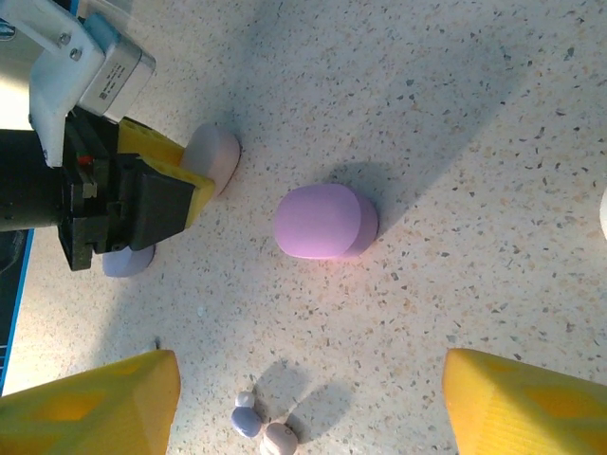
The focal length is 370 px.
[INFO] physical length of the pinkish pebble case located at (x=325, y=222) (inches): 2.3
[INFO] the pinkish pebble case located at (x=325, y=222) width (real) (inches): 1.6
